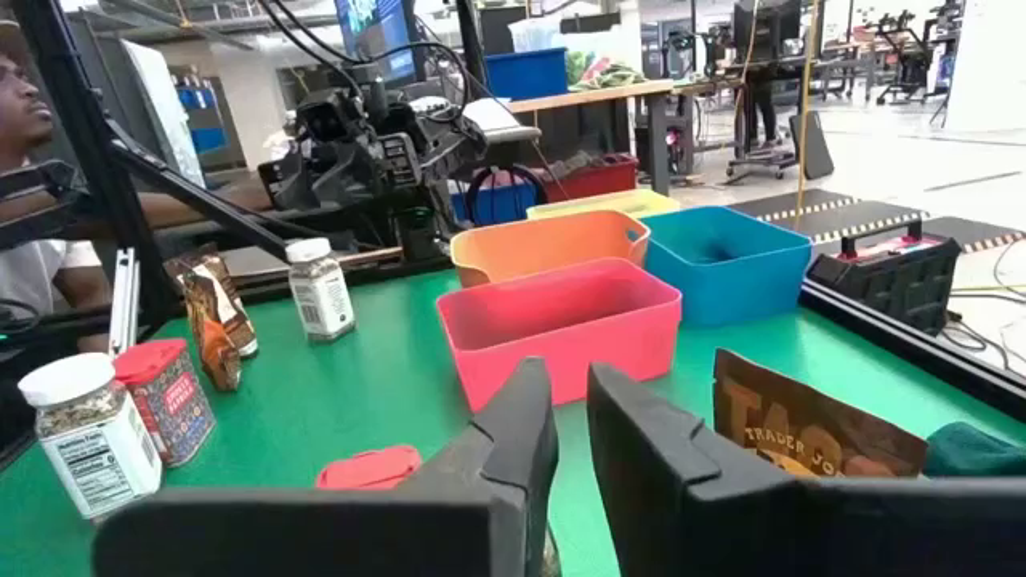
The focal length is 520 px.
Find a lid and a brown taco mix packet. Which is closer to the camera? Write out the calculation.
Lid: at (66, 379), depth ≈ 32.5 cm
Brown taco mix packet: at (803, 431), depth ≈ 19.0 cm
Depths: 19.0 < 32.5
Closer: brown taco mix packet
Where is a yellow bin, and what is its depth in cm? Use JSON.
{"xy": [646, 199], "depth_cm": 77.5}
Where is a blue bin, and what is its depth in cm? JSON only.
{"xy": [525, 72], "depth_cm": 239.7}
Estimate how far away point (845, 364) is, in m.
0.405
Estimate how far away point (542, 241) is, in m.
0.638
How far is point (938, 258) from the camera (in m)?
1.799
